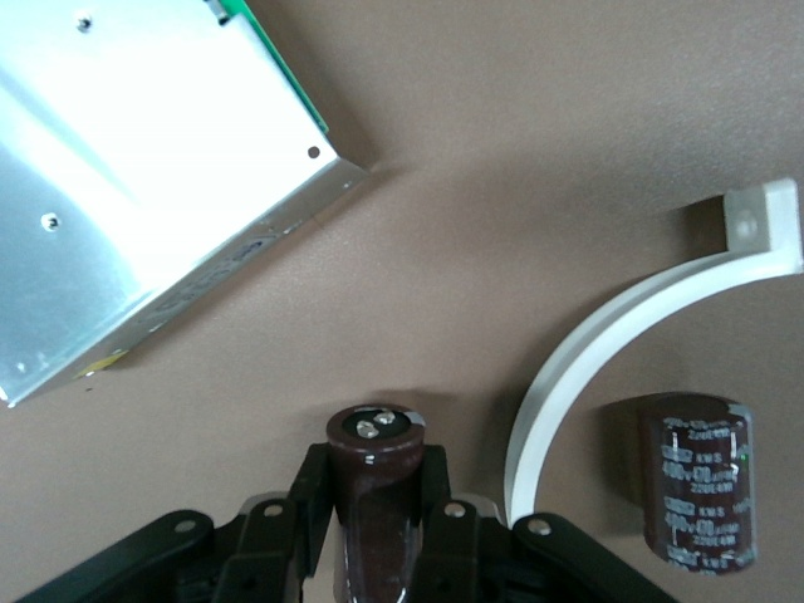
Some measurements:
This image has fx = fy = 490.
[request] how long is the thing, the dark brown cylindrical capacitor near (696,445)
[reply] It measures roughly 52 mm.
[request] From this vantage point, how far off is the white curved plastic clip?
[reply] The depth is 131 mm.
